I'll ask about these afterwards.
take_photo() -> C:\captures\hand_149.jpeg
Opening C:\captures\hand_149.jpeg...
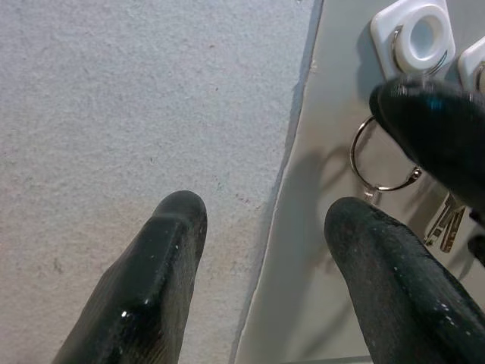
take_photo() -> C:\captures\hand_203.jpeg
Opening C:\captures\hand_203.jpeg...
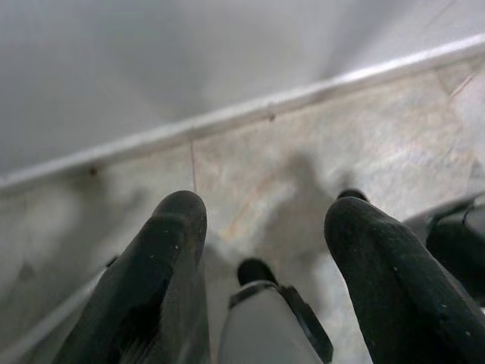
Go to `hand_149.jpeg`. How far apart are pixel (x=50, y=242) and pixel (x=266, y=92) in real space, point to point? 0.129m.
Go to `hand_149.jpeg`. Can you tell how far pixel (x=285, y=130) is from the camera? 0.162m.
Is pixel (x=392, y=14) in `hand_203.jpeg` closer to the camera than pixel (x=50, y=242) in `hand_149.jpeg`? No.
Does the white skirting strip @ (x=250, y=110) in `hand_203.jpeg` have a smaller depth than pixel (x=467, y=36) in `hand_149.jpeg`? No.
